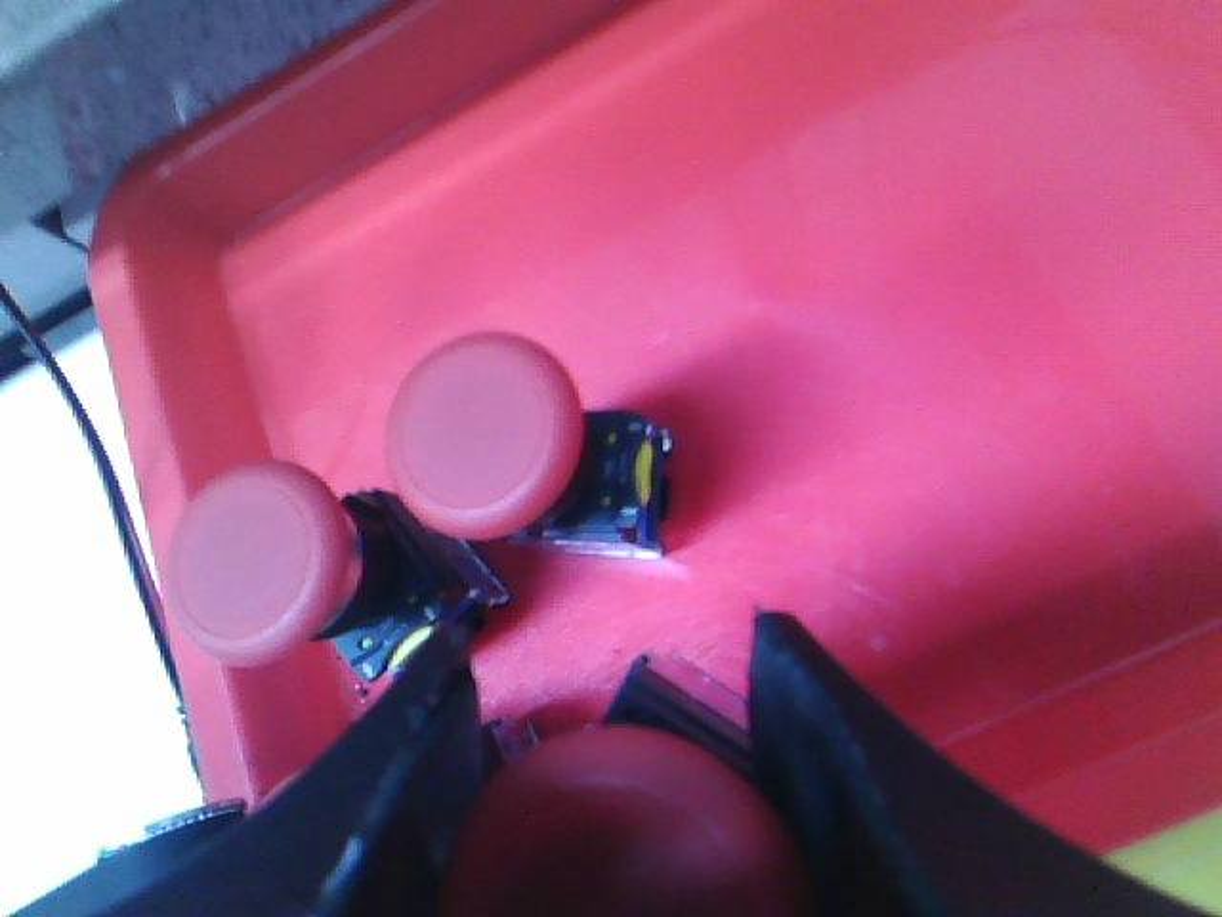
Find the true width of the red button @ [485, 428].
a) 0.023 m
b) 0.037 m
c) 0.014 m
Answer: b
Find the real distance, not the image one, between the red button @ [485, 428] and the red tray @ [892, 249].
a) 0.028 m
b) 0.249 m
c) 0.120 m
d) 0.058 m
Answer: c
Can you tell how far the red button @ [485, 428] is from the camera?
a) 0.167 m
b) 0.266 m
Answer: a
